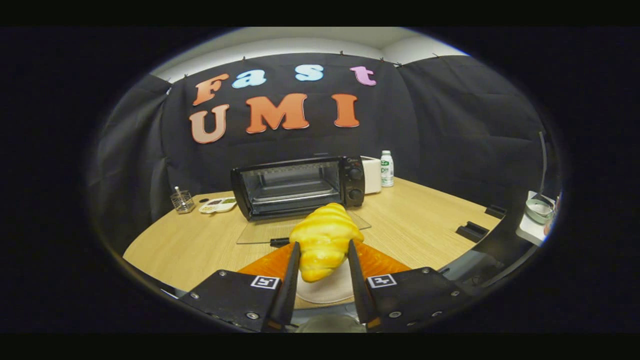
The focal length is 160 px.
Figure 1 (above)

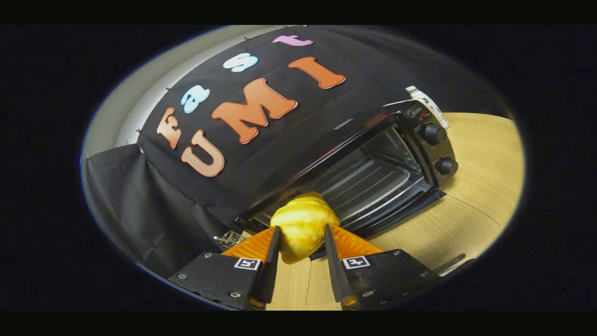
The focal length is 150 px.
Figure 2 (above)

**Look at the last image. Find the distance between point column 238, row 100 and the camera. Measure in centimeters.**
68.4

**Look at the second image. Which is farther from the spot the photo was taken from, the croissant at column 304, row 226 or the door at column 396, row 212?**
door

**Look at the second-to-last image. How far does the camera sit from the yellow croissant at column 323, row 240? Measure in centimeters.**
13.7

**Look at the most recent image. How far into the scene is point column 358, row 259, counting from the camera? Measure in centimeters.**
7.0

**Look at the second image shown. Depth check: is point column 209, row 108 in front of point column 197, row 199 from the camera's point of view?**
Yep

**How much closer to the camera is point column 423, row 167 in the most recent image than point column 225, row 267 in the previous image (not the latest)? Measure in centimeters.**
8.0

